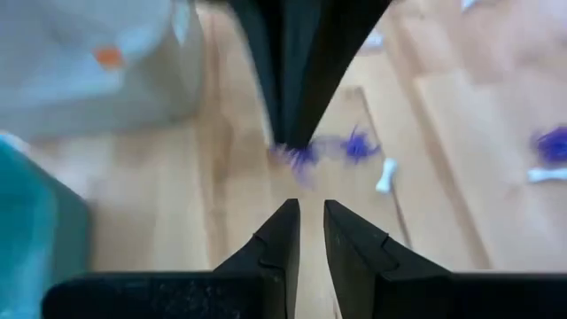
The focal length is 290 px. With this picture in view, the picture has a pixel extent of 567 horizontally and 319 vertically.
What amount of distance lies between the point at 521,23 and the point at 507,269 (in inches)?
8.78

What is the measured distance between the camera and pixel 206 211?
0.211 m

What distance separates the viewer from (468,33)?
0.259m

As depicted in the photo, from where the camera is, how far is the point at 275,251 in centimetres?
6.6

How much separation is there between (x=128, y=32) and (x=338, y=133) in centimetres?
25.1

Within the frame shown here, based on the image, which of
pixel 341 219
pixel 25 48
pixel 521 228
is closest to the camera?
pixel 341 219

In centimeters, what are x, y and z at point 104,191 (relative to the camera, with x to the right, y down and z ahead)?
(-14.5, 2.4, 22.7)

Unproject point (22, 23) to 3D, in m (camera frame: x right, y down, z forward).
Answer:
(-0.256, -0.135, 0.277)

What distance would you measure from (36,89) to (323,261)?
0.319m

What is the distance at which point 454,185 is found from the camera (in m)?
0.199

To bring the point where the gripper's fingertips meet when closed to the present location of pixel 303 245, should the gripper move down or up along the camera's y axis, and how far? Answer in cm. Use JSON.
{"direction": "down", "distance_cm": 3.6}

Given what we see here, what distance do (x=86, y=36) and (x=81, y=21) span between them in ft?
0.052

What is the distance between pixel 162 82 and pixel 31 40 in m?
0.193

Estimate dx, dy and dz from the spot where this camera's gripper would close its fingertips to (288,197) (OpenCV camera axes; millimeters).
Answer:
(-8, 6, 99)

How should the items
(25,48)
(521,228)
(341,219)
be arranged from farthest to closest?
(25,48) → (521,228) → (341,219)

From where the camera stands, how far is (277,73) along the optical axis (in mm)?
84

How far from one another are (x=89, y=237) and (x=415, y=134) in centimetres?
25.4

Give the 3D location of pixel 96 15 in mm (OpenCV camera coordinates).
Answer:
(-192, -148, 287)

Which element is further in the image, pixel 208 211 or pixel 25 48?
pixel 25 48

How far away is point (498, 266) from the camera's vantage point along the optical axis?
0.569 feet

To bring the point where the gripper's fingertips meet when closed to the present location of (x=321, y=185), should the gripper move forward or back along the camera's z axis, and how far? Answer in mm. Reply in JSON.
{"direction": "forward", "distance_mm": 100}

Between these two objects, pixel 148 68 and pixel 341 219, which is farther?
pixel 148 68

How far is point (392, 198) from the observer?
20.0 centimetres

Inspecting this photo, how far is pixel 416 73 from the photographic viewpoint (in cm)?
24.6

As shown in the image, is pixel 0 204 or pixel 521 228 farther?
pixel 0 204

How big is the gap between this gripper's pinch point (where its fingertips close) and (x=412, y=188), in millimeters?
121

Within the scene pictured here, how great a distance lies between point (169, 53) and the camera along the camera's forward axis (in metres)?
0.199
